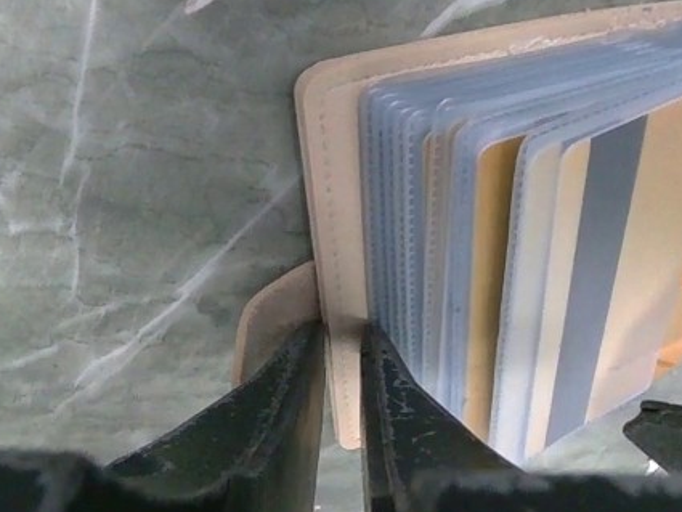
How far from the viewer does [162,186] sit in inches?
4.82

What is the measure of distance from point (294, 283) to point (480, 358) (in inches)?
1.60

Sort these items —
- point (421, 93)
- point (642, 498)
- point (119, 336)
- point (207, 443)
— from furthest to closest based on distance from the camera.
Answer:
point (119, 336), point (421, 93), point (207, 443), point (642, 498)

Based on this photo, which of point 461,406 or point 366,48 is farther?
point 461,406

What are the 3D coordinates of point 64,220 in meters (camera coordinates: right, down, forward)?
(-0.047, -0.006, 0.121)

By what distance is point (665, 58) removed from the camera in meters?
0.12

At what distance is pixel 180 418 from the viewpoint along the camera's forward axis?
0.16 meters

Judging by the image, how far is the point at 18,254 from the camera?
123 mm

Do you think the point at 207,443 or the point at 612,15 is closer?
the point at 207,443

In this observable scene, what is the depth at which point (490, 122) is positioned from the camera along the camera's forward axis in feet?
0.35

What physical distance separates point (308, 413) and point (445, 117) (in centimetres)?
5.4

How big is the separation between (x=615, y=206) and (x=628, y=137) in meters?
0.01

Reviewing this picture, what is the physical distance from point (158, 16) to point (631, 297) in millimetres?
105

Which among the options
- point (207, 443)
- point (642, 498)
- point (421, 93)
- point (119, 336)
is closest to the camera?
point (642, 498)

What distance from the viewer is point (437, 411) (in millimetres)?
94

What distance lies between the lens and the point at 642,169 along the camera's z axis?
0.391 feet

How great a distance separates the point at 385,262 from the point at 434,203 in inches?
0.83

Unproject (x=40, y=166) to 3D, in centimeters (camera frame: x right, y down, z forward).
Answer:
(-4.9, -1.5, 11.4)

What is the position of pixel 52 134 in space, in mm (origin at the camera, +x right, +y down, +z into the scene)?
(-46, -19, 112)

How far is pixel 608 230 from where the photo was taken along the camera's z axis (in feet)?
0.41

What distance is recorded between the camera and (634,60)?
11.8cm

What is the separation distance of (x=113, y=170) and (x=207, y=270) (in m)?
0.03

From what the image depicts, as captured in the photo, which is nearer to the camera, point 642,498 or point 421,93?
point 642,498
